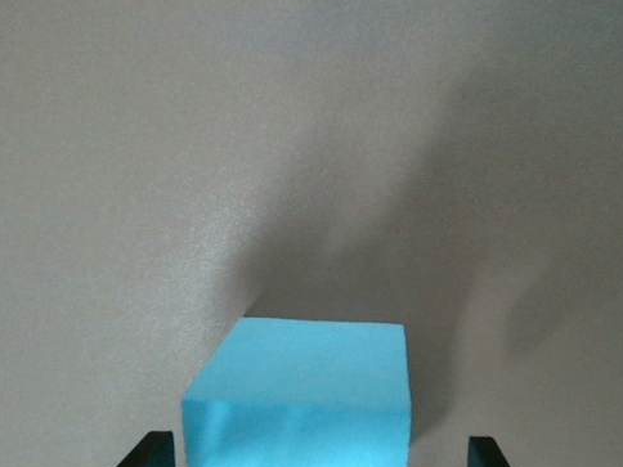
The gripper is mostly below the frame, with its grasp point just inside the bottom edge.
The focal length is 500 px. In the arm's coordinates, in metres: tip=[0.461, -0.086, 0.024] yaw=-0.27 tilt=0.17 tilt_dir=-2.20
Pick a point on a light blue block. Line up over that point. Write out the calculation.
Light blue block: pixel (297, 454)
Going straight down, the gripper lands at: (321, 461)
Offset right in the picture ≈ -0.002 m
Offset up in the picture ≈ 0.021 m
Picture right, in the arm's axes = (cos(yaw), sin(yaw)) = (cos(-0.27), sin(-0.27)) = (0.964, -0.267)
Picture up, in the arm's axes = (-sin(yaw), cos(yaw)) = (0.267, 0.964)
Move = offset right × picture right + offset up × picture up = -0.002 × (0.964, -0.267) + 0.021 × (0.267, 0.964) = (0.004, 0.021) m
Goal = tip + move = (0.461, -0.086) + (0.004, 0.021) = (0.465, -0.065) m
Length of the move = √(0.004² + 0.021²) = 0.021 m
Lined up before the move (within 0.02 m)? 0.021 ≥ 0.02, so no
